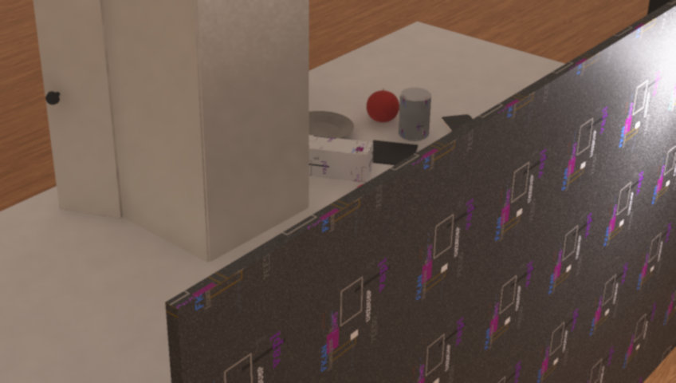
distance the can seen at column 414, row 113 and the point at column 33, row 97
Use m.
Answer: 2.2
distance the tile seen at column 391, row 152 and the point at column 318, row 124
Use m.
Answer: 0.2
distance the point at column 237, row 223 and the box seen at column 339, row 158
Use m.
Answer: 0.4
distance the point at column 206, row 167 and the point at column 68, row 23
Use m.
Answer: 0.4
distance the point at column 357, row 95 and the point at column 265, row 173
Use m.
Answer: 0.7
